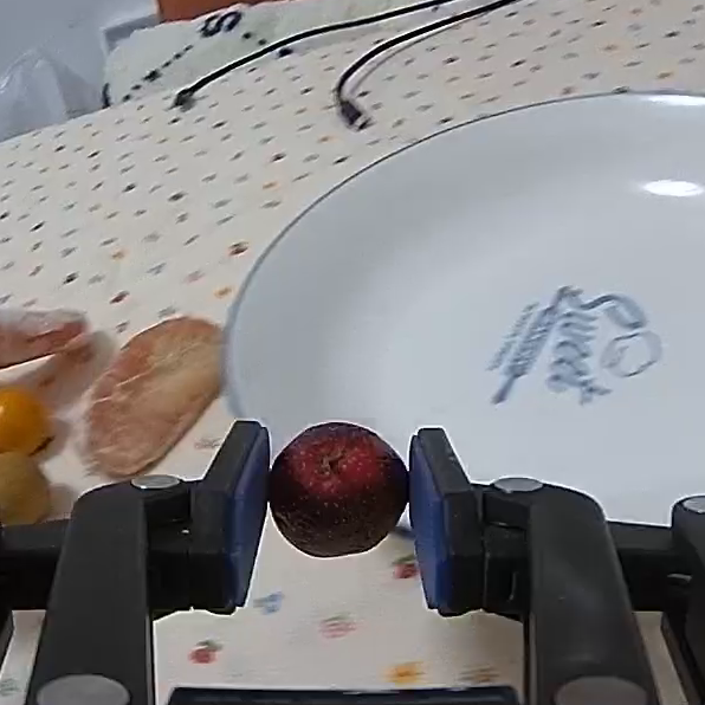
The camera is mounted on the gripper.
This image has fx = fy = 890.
1. Would you mind estimating how wide the red fruit at <335, 485> is?
20 millimetres
2. Which has the lower depth value, the white plate or the red fruit at <335, 485>?
the red fruit
